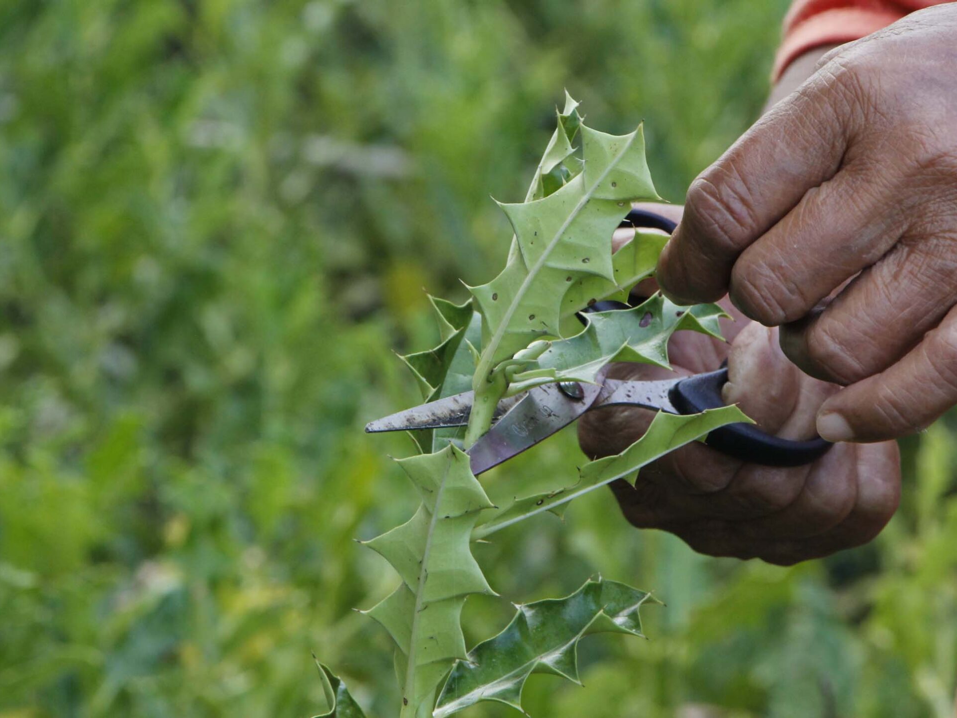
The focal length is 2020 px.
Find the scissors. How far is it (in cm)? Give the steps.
Pixel: (585, 398)
Opposite edges: (367, 424), (830, 444)
Size in pixels = sqrt((830 - 367)**2 + (444 - 424)**2) = 463 px
Physical size ~ 13.0 cm
Distance = focal length * physical size / size in pixels = 2020 * 13.0 / 463 = 56.7 cm
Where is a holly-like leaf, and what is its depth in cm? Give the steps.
Pixel: (554, 258)
Opposite edges: (465, 440), (639, 128)
Size in pixels = sqrt((639 - 465)**2 + (440 - 128)**2) = 357 px
Physical size ~ 8.9 cm
Distance = focal length * physical size / size in pixels = 2020 * 8.9 / 357 = 50.4 cm
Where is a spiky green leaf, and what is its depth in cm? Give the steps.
Pixel: (618, 463)
Opposite edges: (473, 534), (736, 406)
Size in pixels = sqrt((736 - 473)**2 + (534 - 406)**2) = 292 px
Physical size ~ 7.4 cm
Distance = focal length * physical size / size in pixels = 2020 * 7.4 / 292 = 51.2 cm
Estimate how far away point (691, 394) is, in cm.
58.2
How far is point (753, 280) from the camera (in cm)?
50.4
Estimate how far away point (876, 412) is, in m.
0.51
